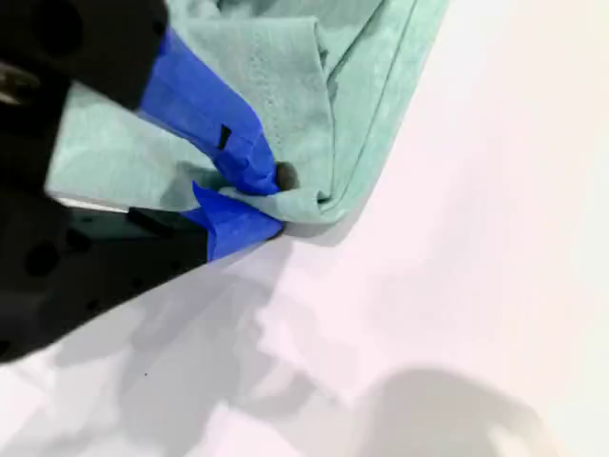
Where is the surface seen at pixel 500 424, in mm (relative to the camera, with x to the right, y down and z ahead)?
(47, 61, 113)

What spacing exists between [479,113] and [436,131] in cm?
1.5

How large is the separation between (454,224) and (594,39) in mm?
77

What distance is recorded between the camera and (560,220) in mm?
121

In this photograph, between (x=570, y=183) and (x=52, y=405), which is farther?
(x=52, y=405)

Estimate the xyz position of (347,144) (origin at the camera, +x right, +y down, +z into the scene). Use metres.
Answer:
(0.007, -0.026, 0.126)

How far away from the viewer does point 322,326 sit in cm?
13.7

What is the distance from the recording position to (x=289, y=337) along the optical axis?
0.139 m

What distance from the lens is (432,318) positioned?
12.6cm

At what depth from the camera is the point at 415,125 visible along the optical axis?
14.4 centimetres

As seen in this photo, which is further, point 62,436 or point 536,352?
point 62,436

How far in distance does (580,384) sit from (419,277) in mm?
50

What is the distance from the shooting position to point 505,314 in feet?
0.393

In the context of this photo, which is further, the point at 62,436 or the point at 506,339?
the point at 62,436

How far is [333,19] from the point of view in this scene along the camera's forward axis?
148 millimetres

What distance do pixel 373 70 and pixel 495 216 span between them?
0.066m

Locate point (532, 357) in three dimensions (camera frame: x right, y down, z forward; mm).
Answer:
(57, 42, 115)

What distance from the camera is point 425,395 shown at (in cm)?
12.1

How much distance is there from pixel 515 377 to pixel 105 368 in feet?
0.473

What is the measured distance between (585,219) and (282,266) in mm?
96

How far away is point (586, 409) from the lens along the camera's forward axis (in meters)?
0.108
